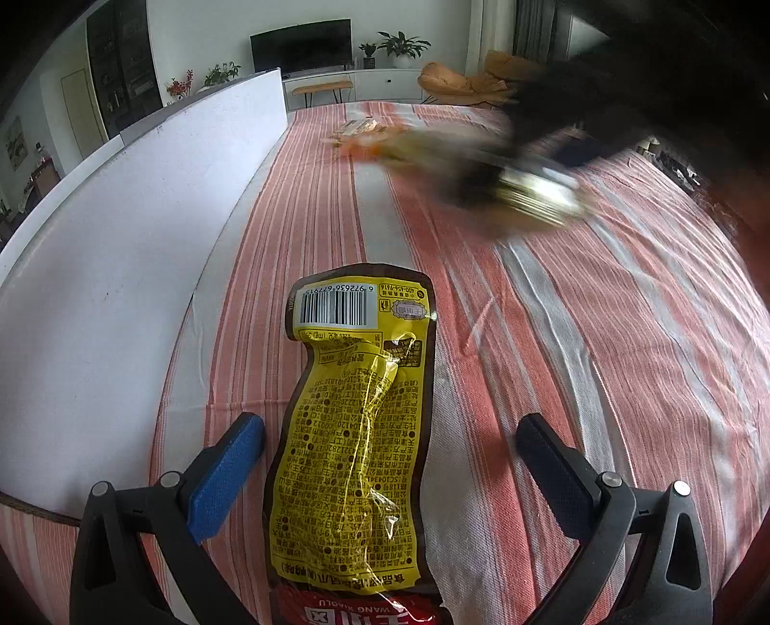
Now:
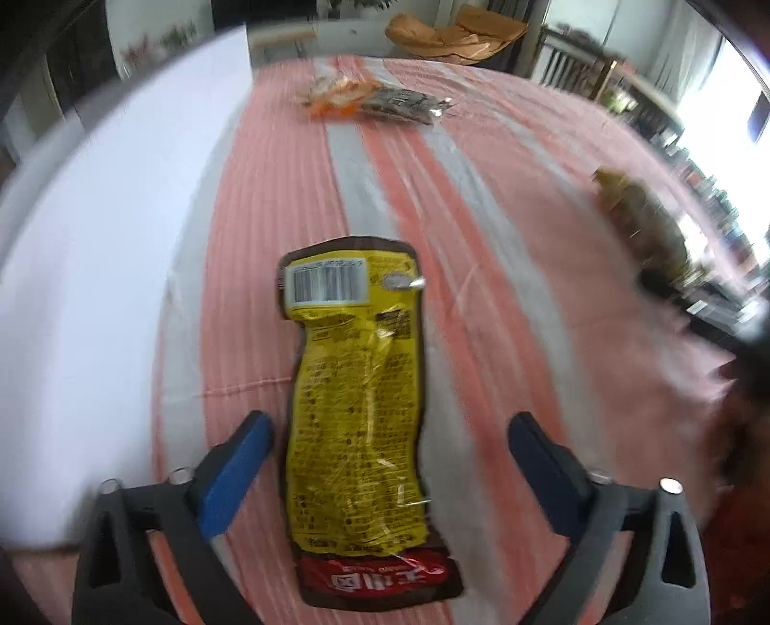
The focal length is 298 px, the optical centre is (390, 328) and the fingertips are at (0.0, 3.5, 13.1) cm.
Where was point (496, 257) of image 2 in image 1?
[517, 291]
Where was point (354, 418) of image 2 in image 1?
[348, 443]
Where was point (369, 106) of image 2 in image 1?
[395, 148]
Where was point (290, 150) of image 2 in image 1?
[317, 186]
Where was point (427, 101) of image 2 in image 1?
[451, 143]
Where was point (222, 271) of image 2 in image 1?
[240, 294]
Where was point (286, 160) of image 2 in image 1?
[313, 196]
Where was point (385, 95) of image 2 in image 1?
[411, 137]
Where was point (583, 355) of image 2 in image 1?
[608, 391]
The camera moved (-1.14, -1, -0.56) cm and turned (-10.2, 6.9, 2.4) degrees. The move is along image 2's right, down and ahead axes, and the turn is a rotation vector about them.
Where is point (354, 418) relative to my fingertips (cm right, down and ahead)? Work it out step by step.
Match in image 1: (348, 443)
Lens distortion: small
Corrected for the turn = (348, 443) rotated by (10.2, -6.9, -2.4) degrees = (317, 390)
Parallax in x = 317 - 354 = -37 px
Pixels from centre = 317 - 390 = -73 px
Depth = (focal length * move right - pixels from centre * move ahead) / parallax = (298 * (-1.14) - (-73) * (-0.56)) / (-37) = (-339.72 - 40.88) / (-37) = -380.6 / (-37) = 10.3 cm
Right of the camera = (x - centre x) * depth / focal length = (354 - 390) * 10.3 / 298 = -1.2 cm
Down from the camera = (y - centre y) * depth / focal length = (418 - 328) * 10.3 / 298 = 3.1 cm
Offset = (right, down, depth) - fingertips = (-1.2, 3.1, 10.3) - (0.0, 3.5, 13.1) = (-1.2, -0.4, -2.8) cm
Between the fingers? maybe
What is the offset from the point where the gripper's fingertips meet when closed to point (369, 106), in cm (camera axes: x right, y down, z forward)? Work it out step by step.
Match in image 1: (395, 148)
Lens distortion: too large to triangulate
Estimated depth: about 21.1 cm
Right of the camera: about -1.9 cm
Down from the camera: about -19.9 cm
Offset = (right, down, depth) - fingertips = (-1.9, -19.9, 21.1) - (0.0, 3.5, 13.1) = (-1.9, -23.4, 8.0) cm
Between the fingers? no
